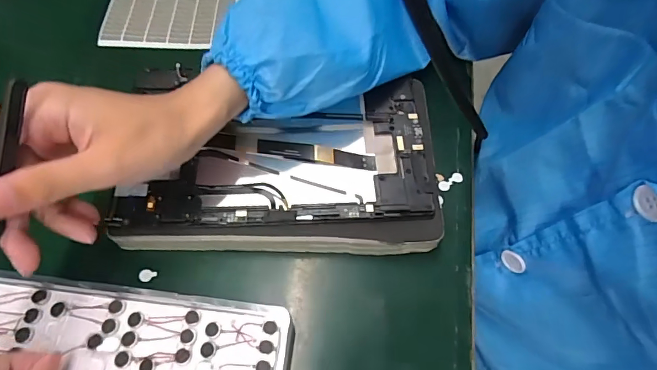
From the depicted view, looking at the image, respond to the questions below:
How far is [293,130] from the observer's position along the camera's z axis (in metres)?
0.358

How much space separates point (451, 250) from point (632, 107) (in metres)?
0.151

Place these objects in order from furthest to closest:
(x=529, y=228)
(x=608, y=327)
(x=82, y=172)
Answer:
(x=529, y=228) → (x=608, y=327) → (x=82, y=172)

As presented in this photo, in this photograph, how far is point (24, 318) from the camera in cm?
27.0

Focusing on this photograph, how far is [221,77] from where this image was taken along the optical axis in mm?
283

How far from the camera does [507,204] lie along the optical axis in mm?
330

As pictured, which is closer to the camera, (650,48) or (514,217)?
(650,48)

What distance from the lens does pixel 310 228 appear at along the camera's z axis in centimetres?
30.9

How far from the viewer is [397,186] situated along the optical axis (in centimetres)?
32.2

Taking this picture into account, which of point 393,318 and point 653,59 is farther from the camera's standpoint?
point 393,318

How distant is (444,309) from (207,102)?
220mm

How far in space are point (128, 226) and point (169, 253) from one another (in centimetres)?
3.7

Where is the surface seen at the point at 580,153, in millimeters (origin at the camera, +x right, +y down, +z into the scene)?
(163, -20, 272)

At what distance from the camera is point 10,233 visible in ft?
0.730

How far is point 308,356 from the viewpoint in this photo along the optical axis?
287mm

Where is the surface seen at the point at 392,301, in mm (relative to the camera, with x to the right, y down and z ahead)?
(47, 85, 309)

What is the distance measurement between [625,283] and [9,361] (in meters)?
0.346

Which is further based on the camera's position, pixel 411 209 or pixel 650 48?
pixel 411 209

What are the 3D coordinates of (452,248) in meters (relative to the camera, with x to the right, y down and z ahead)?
(0.097, 0.049, 0.329)

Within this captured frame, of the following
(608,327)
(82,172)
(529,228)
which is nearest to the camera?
(82,172)

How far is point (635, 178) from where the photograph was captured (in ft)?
0.727

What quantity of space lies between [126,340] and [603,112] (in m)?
0.328

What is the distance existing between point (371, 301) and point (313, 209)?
0.080m
